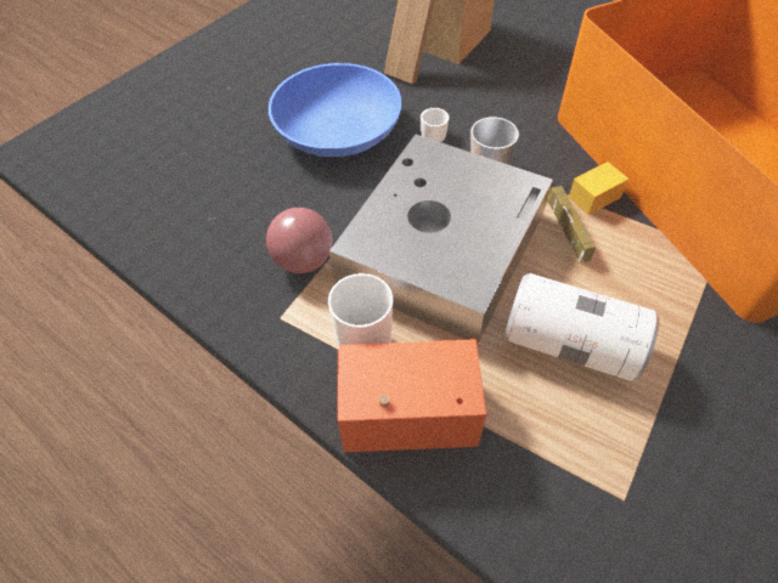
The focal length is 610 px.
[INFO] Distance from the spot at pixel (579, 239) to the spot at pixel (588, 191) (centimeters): 6.5 cm
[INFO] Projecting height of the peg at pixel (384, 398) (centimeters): 0.7 cm
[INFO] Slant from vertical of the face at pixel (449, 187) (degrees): 90 deg
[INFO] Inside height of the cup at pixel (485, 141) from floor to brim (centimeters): 4.7 cm
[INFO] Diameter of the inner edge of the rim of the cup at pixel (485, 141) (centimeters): 4.9 cm
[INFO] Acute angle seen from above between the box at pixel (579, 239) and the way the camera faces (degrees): 12 deg
